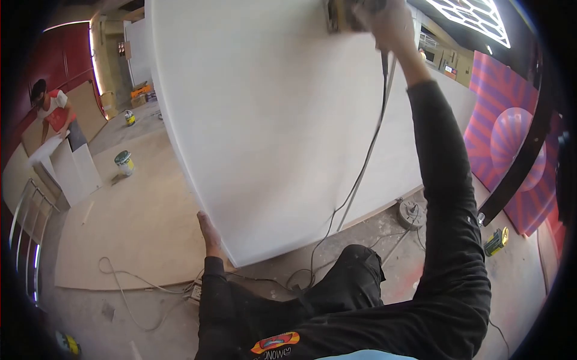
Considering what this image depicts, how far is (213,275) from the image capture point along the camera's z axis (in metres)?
0.432

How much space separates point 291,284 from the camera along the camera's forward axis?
780 mm

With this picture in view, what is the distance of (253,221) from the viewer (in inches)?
24.82

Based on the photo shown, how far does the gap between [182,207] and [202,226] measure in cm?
63.8

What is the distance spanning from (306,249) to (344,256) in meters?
0.328

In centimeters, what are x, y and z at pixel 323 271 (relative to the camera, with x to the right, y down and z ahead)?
(18.0, 46.3, 83.7)

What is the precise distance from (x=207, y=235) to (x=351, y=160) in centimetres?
51.7

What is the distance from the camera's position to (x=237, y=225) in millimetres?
601

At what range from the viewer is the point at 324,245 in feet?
3.094

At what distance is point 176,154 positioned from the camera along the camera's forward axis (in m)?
0.339

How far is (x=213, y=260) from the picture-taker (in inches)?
18.19

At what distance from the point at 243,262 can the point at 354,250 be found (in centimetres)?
49.1

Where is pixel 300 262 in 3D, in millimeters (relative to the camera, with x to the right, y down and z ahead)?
(68, 428, 876)

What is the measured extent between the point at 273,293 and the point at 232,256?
274 millimetres

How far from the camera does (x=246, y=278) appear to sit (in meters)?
0.799

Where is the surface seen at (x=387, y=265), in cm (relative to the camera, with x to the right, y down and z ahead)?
(54.8, 47.5, 82.5)

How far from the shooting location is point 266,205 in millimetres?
612

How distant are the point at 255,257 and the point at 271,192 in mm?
393
